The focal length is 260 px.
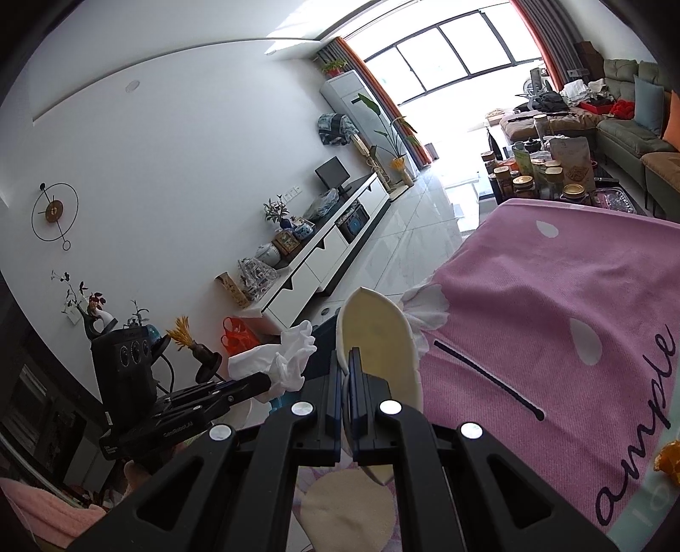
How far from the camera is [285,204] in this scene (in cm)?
209.2

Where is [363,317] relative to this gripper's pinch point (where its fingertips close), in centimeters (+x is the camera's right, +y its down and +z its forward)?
(1.0, -2.4, 0.2)

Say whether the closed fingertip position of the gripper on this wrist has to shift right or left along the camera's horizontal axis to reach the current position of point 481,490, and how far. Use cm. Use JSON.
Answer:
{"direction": "right", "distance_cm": 3.1}

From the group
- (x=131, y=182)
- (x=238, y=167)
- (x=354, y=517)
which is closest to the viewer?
(x=354, y=517)

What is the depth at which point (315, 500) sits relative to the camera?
144mm

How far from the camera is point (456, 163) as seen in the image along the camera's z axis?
8.469ft

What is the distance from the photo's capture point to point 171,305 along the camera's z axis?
1409 millimetres

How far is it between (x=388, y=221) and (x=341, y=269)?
0.747m

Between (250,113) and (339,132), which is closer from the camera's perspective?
(250,113)

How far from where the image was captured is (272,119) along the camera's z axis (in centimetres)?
201.7

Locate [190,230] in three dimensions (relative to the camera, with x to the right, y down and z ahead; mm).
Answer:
(-1029, -423, 1519)

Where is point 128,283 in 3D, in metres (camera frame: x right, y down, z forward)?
(-1.324, -0.061, 1.219)

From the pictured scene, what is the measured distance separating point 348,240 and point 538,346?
197.2cm

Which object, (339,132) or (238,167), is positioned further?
(339,132)

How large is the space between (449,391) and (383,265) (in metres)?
1.671

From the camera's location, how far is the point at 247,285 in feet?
5.382

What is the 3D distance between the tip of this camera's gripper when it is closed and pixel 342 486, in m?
0.100

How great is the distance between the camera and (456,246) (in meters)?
1.483

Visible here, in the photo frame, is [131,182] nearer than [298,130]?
Yes

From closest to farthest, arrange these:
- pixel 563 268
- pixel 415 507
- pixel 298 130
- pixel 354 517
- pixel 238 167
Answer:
pixel 415 507 < pixel 354 517 < pixel 563 268 < pixel 238 167 < pixel 298 130

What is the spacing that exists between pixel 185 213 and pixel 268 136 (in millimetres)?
1077

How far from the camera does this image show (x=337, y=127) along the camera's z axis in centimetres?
243.0

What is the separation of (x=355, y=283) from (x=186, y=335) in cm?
115.2

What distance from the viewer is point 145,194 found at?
1.290 metres

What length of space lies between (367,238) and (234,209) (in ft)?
3.778

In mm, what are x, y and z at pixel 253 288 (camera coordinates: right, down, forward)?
(-579, -33, 1632)

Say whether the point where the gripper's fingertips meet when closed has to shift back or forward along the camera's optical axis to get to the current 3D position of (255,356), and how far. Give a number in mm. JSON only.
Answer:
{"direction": "forward", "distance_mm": 96}
